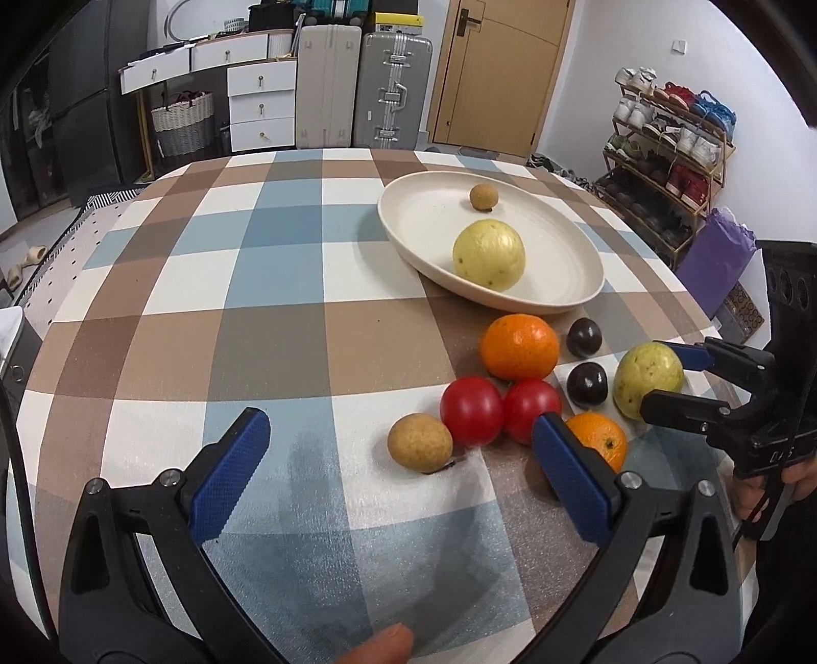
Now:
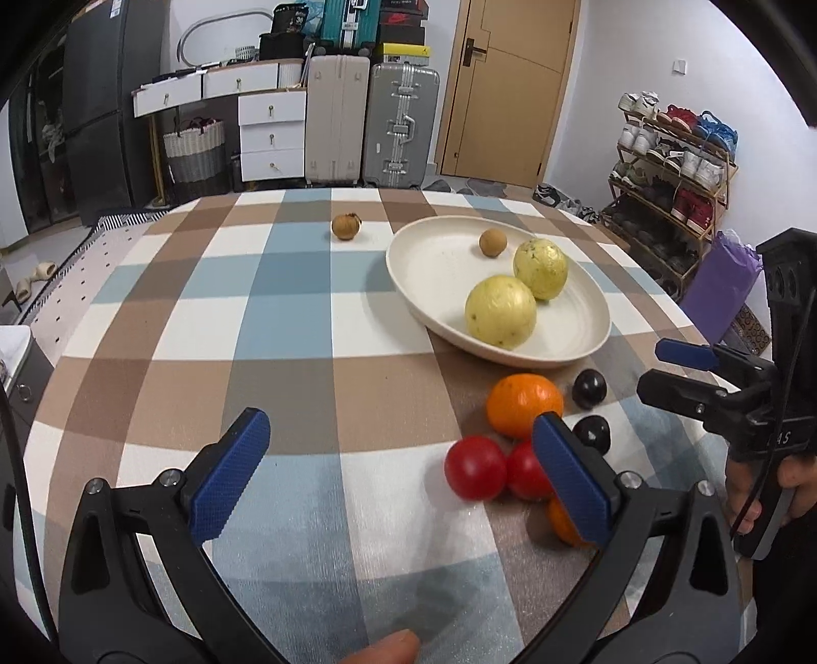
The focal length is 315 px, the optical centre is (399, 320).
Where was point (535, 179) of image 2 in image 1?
[528, 149]
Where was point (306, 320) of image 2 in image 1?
[297, 268]
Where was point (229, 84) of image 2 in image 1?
[218, 56]
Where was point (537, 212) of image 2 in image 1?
[530, 174]
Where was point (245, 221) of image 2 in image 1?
[236, 181]
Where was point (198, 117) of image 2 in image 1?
[186, 91]
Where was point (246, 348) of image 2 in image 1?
[237, 297]
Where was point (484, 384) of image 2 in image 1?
[478, 327]
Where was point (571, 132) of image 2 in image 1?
[565, 103]
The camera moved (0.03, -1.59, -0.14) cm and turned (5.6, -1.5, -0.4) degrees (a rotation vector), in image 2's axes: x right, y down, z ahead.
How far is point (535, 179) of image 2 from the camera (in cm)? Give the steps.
In image 1: (528, 149)
Lens distortion: too large to triangulate
Depth ≈ 219.5 cm
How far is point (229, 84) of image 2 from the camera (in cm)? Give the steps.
In image 1: (218, 56)
Lens distortion: too large to triangulate
Depth ≈ 100.8 cm
